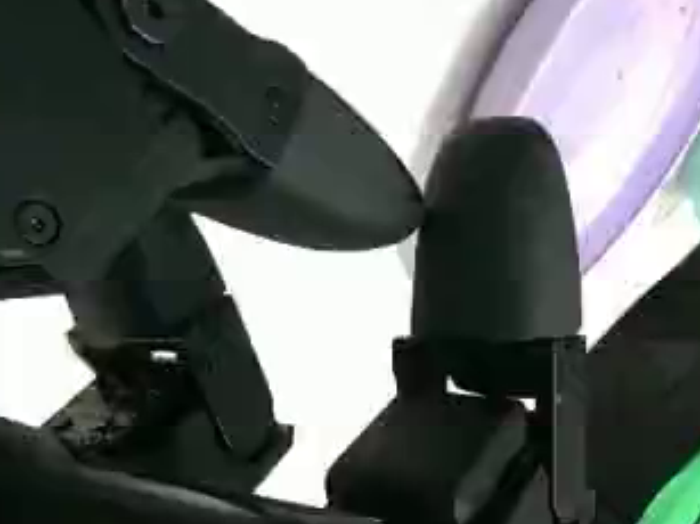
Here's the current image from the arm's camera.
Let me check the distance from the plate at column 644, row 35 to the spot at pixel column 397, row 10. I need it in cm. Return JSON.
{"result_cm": 16.7}
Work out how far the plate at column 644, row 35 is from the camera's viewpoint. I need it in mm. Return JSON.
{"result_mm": 378}
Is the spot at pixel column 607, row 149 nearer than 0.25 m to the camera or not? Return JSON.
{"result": false}
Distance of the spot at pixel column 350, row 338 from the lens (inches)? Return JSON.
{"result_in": 13.5}
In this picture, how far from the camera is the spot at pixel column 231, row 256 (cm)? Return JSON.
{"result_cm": 26.4}
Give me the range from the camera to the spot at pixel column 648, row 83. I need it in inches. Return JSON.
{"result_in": 16.1}
